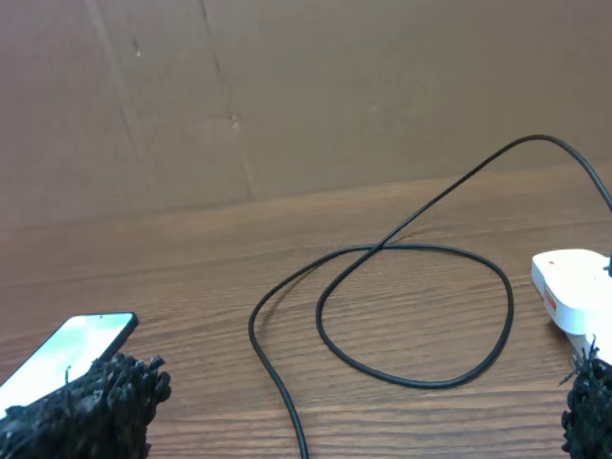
The side of the gripper that the phone @ [91, 336] is on is the left.
The approach depth from the fingertips to the phone @ [91, 336] is about twenty-four centimetres.
